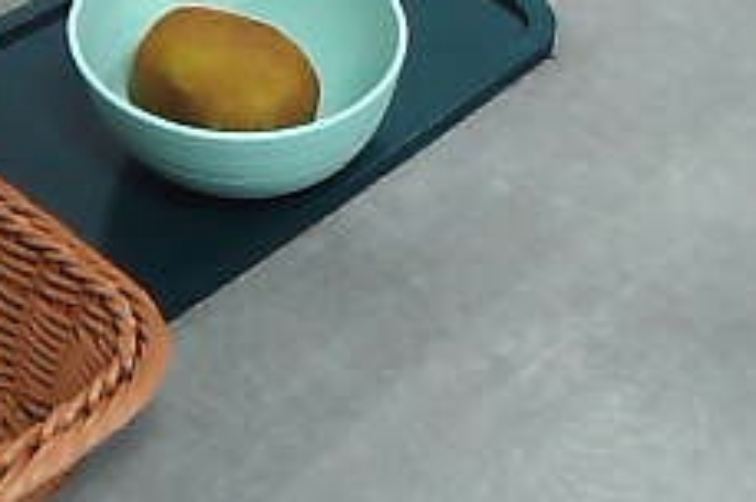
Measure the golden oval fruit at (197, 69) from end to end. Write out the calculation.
True span ≈ 6.5 cm
Edges: (133, 69), (311, 69)
Apparent span = 311 − 133 = 178 px
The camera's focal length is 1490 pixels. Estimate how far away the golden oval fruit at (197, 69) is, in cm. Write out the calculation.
Distance = focal length × true span ÷ apparent span = 1490 × 6.5 ÷ 178 = 54.4 cm
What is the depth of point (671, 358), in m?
0.546
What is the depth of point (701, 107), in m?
0.638
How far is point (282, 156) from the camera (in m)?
0.540
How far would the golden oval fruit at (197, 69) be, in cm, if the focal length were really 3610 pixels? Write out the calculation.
Distance = focal length × true span ÷ apparent span = 3610 × 6.5 ÷ 178 = 131.8 cm
